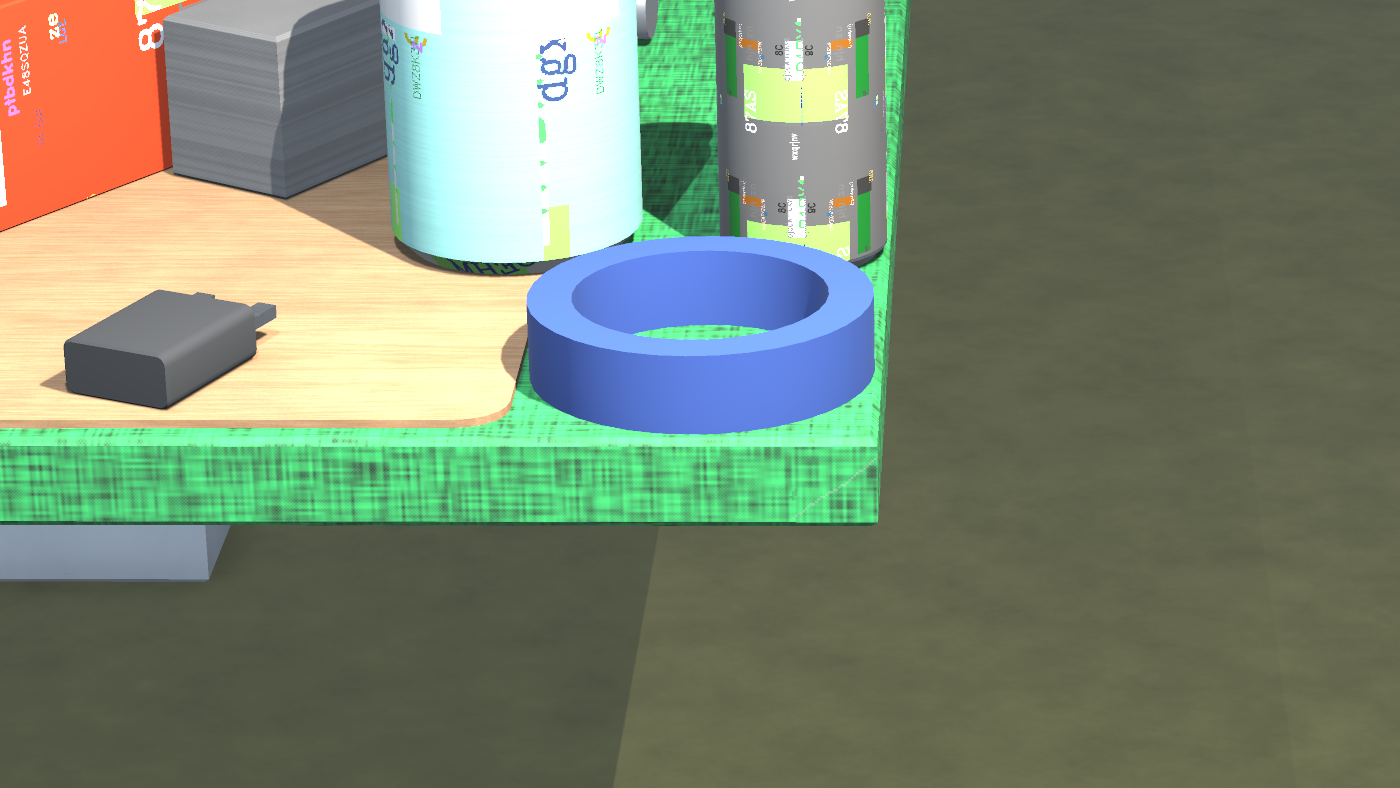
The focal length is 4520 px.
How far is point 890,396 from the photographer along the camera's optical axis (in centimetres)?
383.1

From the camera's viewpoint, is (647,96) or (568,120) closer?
(568,120)

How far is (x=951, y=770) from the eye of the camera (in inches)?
124.53

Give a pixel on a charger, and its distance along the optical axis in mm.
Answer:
(163, 348), 1311 mm

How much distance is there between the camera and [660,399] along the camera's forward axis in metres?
1.289

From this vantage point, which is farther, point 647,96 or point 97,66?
point 647,96

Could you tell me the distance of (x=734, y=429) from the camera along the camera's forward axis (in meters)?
1.292

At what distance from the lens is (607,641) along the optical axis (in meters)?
3.380

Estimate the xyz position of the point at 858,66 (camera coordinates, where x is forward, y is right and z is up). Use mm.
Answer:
(1391, 49, 101)

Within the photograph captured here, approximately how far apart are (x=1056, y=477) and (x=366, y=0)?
86.58 inches

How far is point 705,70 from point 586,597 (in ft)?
6.108

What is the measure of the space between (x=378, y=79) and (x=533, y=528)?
2.083 m

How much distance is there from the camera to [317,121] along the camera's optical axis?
1490 millimetres

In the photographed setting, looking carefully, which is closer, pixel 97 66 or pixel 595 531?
pixel 97 66

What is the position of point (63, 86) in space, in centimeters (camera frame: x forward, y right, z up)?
(147.1, -20.7, 10.0)

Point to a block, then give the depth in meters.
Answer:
(275, 92), 1.472 meters

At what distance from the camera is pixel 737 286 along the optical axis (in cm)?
136.8

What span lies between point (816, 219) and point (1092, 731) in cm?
185.3

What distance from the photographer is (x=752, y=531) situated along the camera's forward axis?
3.568 meters
